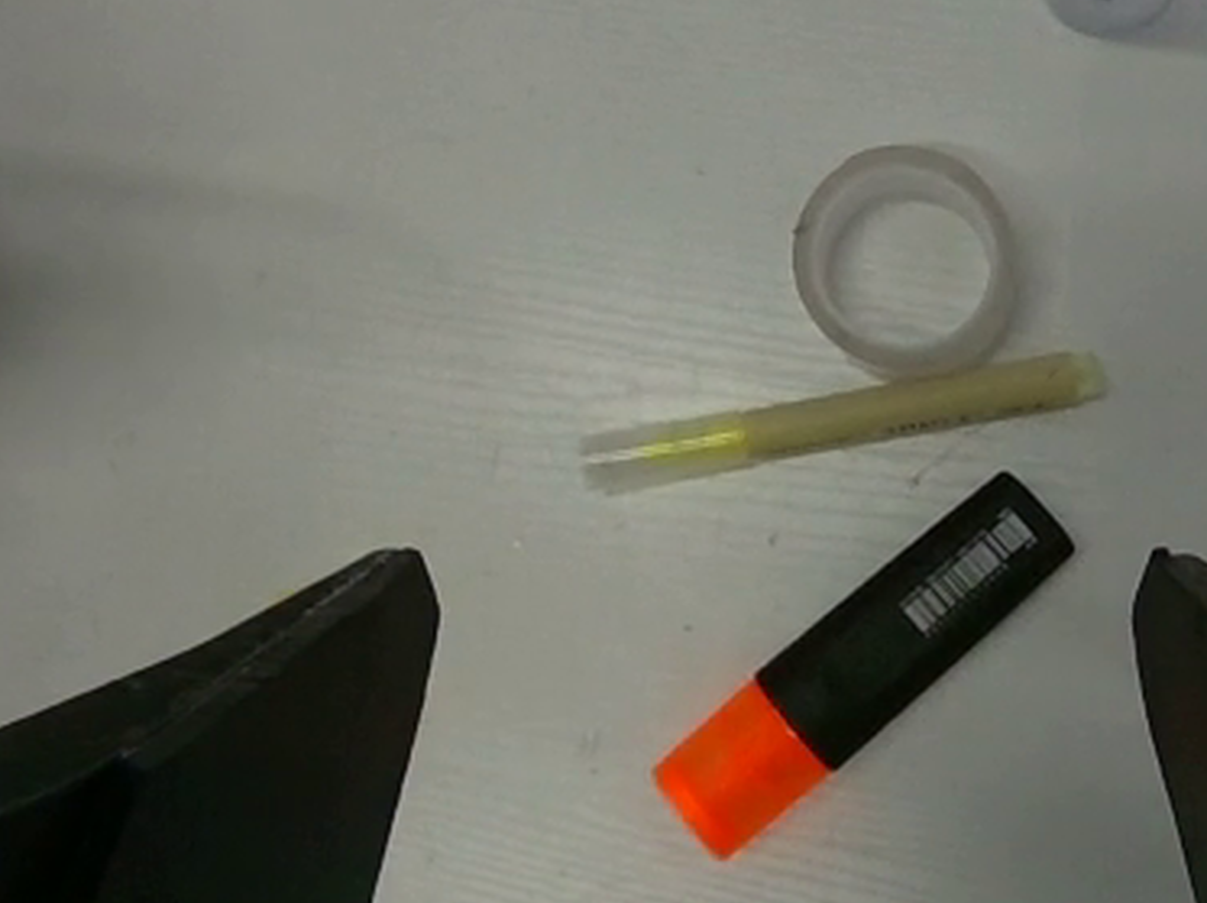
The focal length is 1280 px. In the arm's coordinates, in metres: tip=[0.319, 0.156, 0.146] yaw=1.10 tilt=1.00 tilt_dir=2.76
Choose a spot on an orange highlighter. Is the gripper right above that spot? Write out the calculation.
Orange highlighter: pixel (826, 697)
Where the gripper would land: (874, 578)
Offset right in the image ≈ -0.011 m
Offset up in the image ≈ -0.026 m
Image right, in the arm's axes = (cos(yaw), sin(yaw)) = (cos(1.10), sin(1.10)) = (0.454, 0.891)
Image up, in the arm's axes = (-sin(yaw), cos(yaw)) = (-0.891, 0.454)
Move = offset right * image right + offset up * image up = -0.011 * (0.454, 0.891) + (-0.026) * (-0.891, 0.454) = (0.018, -0.022) m
Goal = tip + move = (0.319, 0.156) + (0.018, -0.022) = (0.337, 0.134) m
Length of the move = sqrt(0.018^2 + (-0.022)^2) = 0.028 m
Lined up (within 0.02 m)? 0.028 >= 0.02, so no
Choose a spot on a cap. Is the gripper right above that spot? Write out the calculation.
Cap: pixel (739, 771)
Where the gripper would land: (874, 578)
Offset right in the image ≈ -0.030 m
Offset up in the image ≈ -0.042 m
Image right, in the arm's axes = (cos(yaw), sin(yaw)) = (cos(1.10), sin(1.10)) = (0.454, 0.891)
Image up, in the arm's axes = (-sin(yaw), cos(yaw)) = (-0.891, 0.454)
Move = offset right * image right + offset up * image up = -0.030 * (0.454, 0.891) + (-0.042) * (-0.891, 0.454) = (0.024, -0.046) m
Goal = tip + move = (0.319, 0.156) + (0.024, -0.046) = (0.343, 0.110) m
Length of the move = sqrt(0.024^2 + (-0.046)^2) = 0.052 m
Lined up (within 0.02 m)? 0.052 >= 0.02, so no
